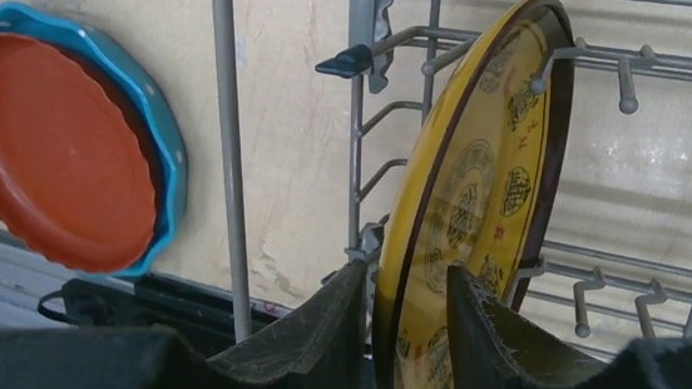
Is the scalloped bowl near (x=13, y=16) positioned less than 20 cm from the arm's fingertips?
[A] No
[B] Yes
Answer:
A
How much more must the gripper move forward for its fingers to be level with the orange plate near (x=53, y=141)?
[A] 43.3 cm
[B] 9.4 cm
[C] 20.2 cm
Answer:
C
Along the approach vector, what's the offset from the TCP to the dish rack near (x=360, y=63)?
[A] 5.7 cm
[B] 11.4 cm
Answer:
A
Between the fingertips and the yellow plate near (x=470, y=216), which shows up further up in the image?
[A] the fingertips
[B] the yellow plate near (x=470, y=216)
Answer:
B
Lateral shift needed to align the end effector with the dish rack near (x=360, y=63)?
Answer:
1.3 cm to the left
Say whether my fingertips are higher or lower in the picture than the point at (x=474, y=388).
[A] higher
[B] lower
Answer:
A
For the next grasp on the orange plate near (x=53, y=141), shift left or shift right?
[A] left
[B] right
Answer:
A
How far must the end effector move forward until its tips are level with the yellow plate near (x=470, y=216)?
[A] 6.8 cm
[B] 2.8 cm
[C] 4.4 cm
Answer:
C
